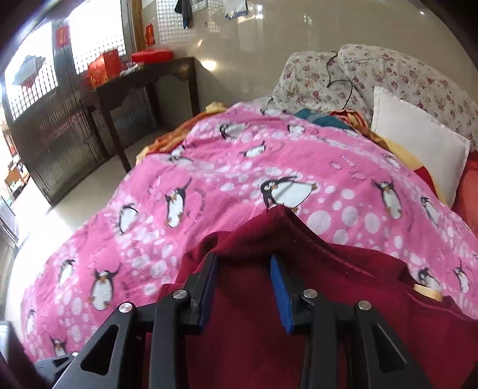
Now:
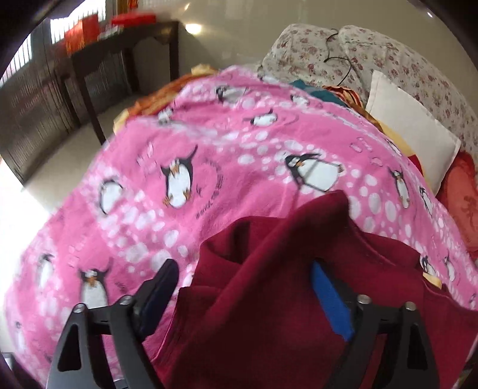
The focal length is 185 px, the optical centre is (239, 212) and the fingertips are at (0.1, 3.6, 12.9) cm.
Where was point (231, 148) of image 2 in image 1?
[217, 178]
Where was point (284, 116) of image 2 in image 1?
[271, 146]
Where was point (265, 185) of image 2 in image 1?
[238, 207]
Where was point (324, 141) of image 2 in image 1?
[304, 164]
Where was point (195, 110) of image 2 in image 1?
[202, 147]
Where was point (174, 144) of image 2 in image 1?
[175, 176]
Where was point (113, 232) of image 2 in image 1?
[125, 246]
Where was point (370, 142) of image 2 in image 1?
[353, 158]
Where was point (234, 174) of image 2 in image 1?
[214, 199]
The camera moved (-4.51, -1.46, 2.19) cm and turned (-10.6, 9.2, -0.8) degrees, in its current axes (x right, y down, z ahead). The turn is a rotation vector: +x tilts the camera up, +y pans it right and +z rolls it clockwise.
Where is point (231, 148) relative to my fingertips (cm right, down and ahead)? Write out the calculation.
Same point in image 1: (217, 178)
Lens distortion: small
With the camera's turn undone = (217, 178) rotated by (10.6, -9.2, 0.8) degrees = (185, 138)
Disparity in x = 185 - 231 = -46 px
Pixels from centre = 185 - 239 = -54 px
Depth = (focal length × move right - pixels from centre × move ahead) / disparity = (185 × (-4.51) - (-54) × 2.19) / (-46) = (-834.35 - (-118.26)) / (-46) = -716.09 / (-46) = 15.6 cm
Right of the camera ≈ -0.7 cm
Down from the camera ≈ -5.6 cm
Offset = (right, down, depth) - fingertips = (-0.7, -5.6, 15.6) - (0.1, 3.6, 12.9) = (-0.8, -9.2, 2.7) cm
Is that point where the fingertips would close? no
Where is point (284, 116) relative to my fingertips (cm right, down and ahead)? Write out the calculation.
Same point in image 1: (271, 146)
Lens distortion: too large to triangulate
Depth ≈ 19.6 cm
Right of the camera ≈ 5.4 cm
Down from the camera ≈ -11.4 cm
Offset = (right, down, depth) - fingertips = (5.4, -11.4, 19.6) - (0.1, 3.6, 12.9) = (5.3, -15.0, 6.7) cm
Is that point where the fingertips would close? no
